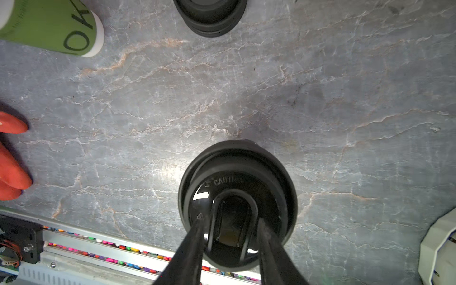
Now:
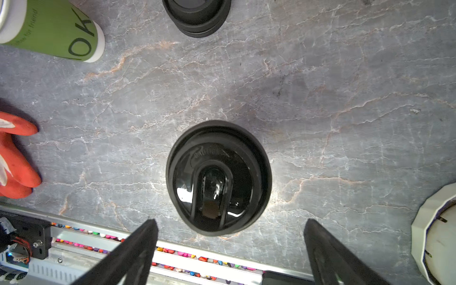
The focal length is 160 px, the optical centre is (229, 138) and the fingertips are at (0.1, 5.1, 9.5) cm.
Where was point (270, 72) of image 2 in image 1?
[285, 80]
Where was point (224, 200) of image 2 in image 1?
[246, 231]
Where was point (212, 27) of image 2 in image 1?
[225, 27]
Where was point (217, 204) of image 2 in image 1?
[236, 234]
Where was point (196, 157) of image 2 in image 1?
[217, 185]
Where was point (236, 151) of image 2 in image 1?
[262, 181]
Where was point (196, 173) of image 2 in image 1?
[215, 202]
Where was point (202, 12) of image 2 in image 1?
[216, 11]
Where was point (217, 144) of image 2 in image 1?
[242, 173]
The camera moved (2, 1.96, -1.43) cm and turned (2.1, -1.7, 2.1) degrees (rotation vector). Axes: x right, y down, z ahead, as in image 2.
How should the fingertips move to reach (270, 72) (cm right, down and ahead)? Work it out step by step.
In image 1: (285, 80)
Lens distortion: small
Corrected for the turn = (285, 80) rotated by (-2.1, 1.7, -2.1) degrees = (288, 84)
Disparity in x = 288 - 270 = 18 px
Pixels from centre = 288 - 229 = 59 px
Depth = (focal length * move right - pixels from centre * move ahead) / disparity = (160 * 2 - 59 * (-1.43)) / 18 = (320 - (-84.37)) / 18 = 404.37 / 18 = 22.5 cm
Right of the camera: about 5.7 cm
Down from the camera: about -8.6 cm
From the fingertips = (right, down, depth) - fingertips = (5.7, -8.6, 22.5) - (0.1, 5.1, 9.5) = (5.6, -13.7, 13.0) cm
Would the fingertips close on that exact spot? no
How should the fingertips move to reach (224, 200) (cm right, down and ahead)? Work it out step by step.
In image 1: (246, 231)
Lens distortion: small
Corrected for the turn = (246, 231) rotated by (-2.1, 1.7, -2.1) degrees = (255, 239)
Disparity in y = 239 - 200 = 39 px
Pixels from centre = 239 - 138 = 101 px
Depth = (focal length * move down - pixels from centre * move ahead) / disparity = (160 * 1.96 - 101 * (-1.43)) / 39 = (313.6 - (-144.43)) / 39 = 458.03 / 39 = 11.7 cm
Right of the camera: about -0.3 cm
Down from the camera: about 4.2 cm
From the fingertips = (right, down, depth) - fingertips = (-0.3, 4.2, 11.7) - (0.1, 5.1, 9.5) = (-0.4, -0.9, 2.2) cm
Would the fingertips close on that exact spot? no
